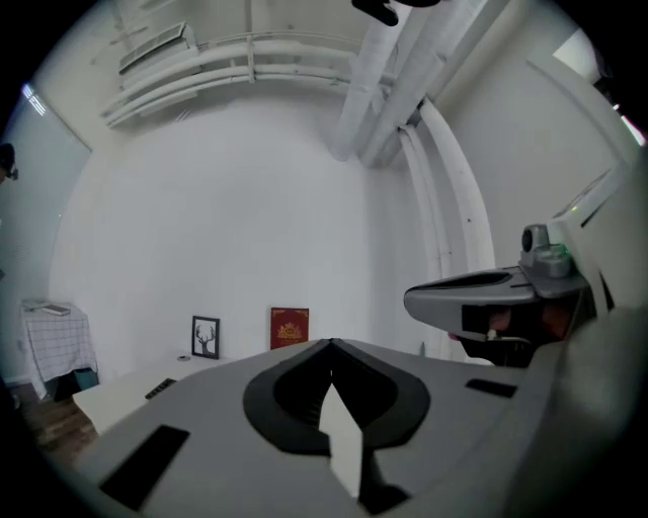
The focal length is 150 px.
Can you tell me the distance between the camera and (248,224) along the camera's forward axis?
0.751 m

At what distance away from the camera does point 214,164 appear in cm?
79.7

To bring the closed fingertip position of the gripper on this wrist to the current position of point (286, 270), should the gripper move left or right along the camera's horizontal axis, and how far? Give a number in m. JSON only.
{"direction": "left", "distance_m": 0.204}

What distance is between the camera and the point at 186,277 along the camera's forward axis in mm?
648

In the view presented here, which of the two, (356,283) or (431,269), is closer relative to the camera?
(431,269)

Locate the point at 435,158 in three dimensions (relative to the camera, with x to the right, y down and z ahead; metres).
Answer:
(0.555, -0.522, 0.588)

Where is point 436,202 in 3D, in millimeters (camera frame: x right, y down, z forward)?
(459, -242, 530)

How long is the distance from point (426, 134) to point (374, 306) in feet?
3.295

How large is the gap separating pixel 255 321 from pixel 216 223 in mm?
572

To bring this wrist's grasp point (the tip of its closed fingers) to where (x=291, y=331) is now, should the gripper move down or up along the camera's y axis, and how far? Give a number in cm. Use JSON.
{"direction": "down", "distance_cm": 25.8}

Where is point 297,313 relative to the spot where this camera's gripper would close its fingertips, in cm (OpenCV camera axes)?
(-13.6, 17.9, 54.2)

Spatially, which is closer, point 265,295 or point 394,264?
point 265,295

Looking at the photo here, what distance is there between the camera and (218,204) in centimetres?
74.8

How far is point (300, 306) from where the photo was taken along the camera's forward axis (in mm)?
709

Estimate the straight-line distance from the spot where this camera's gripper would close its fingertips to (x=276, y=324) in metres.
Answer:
0.613

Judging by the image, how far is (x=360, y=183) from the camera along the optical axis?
90.2cm

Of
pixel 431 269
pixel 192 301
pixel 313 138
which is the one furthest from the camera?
pixel 313 138

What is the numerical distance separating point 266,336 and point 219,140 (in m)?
1.410

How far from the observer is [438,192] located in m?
0.546

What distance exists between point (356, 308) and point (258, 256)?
55.8 centimetres

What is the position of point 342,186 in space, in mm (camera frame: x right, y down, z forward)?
(102, -456, 876)

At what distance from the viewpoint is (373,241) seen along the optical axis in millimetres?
830

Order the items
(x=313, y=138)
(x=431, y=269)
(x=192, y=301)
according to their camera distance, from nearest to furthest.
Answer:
(x=431, y=269) < (x=192, y=301) < (x=313, y=138)

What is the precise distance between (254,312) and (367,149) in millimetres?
1181

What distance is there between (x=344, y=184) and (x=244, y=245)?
2.231 ft

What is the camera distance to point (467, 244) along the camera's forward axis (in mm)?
415
